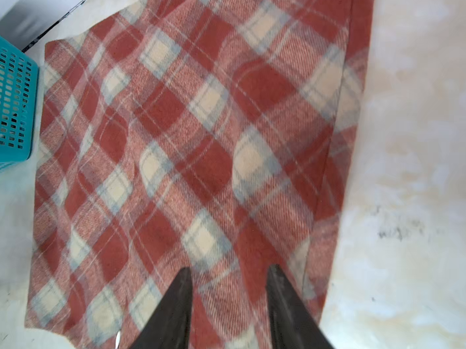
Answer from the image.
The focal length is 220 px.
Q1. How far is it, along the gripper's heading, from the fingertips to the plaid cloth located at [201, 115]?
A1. 17.5 cm

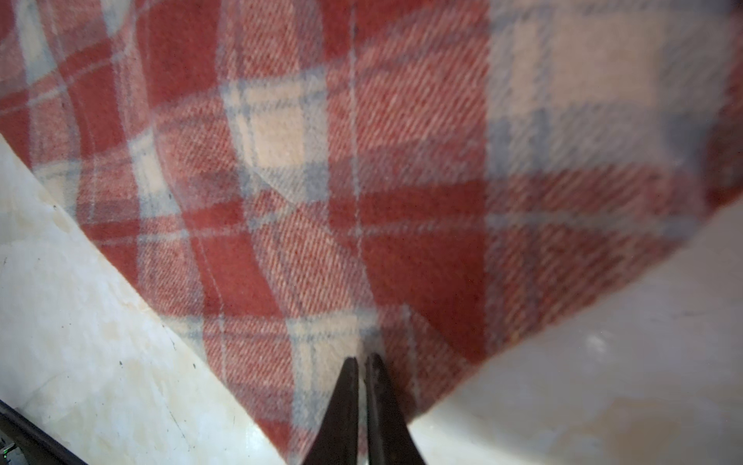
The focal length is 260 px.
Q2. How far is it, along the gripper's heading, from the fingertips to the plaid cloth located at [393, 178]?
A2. 1.7 cm

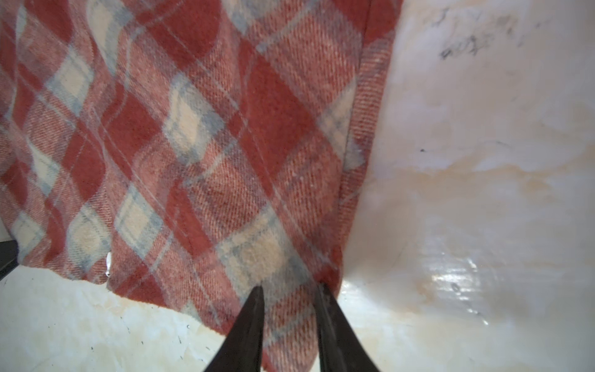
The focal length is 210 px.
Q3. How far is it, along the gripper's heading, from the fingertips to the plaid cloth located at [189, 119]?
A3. 6.8 cm

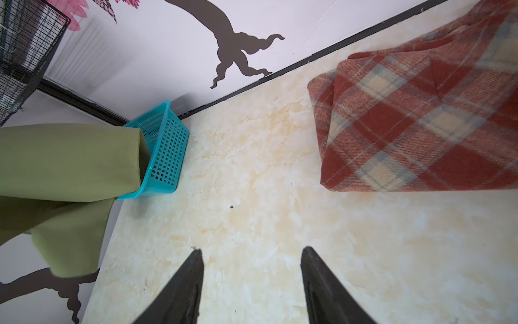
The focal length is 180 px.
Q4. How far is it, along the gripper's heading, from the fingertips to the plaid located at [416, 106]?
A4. 16.7 cm

